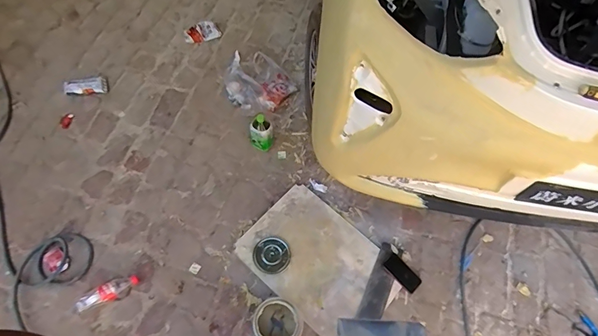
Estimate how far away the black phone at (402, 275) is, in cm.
147.3
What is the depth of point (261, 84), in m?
1.75
